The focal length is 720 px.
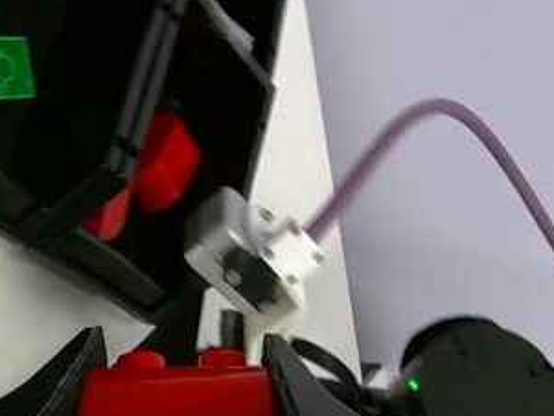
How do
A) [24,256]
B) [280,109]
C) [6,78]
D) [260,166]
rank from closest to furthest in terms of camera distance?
[6,78] < [24,256] < [260,166] < [280,109]

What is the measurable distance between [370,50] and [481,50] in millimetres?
113

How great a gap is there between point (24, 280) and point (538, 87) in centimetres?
53.7

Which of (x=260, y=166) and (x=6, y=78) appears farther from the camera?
(x=260, y=166)

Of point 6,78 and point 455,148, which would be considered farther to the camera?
point 455,148

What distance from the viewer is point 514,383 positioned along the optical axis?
263 millimetres

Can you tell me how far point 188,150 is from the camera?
47.9cm

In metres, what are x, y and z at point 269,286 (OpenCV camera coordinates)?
(-0.003, 0.030, 0.276)

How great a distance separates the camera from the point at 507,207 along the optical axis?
763 millimetres

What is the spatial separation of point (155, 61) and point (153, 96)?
0.020 metres

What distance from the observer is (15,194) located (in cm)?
34.8

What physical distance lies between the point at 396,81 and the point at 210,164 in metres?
0.353

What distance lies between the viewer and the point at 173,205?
48.5 centimetres

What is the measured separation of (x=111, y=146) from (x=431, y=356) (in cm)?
19.0

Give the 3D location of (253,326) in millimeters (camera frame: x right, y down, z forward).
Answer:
(-10, 49, 293)

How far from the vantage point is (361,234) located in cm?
83.4

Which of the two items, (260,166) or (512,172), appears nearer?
(260,166)

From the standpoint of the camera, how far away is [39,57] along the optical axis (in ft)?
1.372

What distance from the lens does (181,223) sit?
47.5 centimetres

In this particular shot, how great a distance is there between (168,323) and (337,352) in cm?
46.2

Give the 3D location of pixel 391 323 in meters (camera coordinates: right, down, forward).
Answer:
(0.131, 0.134, 0.845)

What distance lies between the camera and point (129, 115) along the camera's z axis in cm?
37.3

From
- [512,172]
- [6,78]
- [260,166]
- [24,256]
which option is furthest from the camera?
[512,172]
